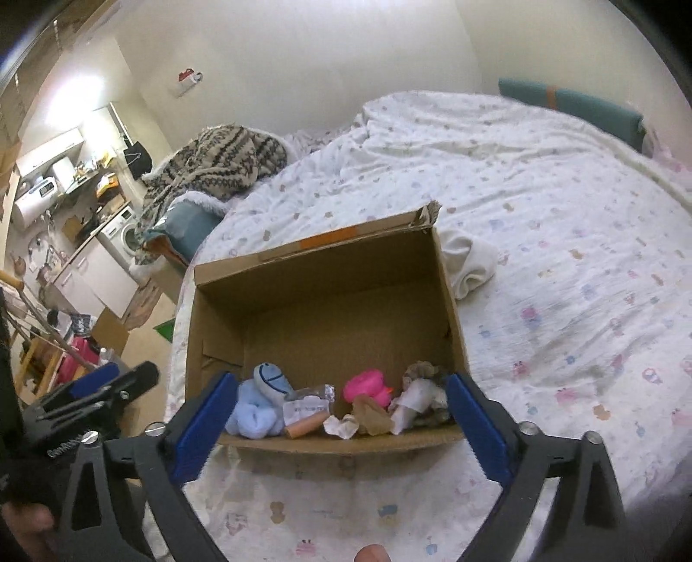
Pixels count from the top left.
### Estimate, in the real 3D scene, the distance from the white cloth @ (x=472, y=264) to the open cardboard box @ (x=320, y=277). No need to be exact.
About 7 in.

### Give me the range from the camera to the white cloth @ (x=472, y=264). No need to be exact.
Roughly 12 in from the viewpoint.

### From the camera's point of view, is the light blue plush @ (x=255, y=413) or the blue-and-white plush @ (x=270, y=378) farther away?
The blue-and-white plush, I'd say.

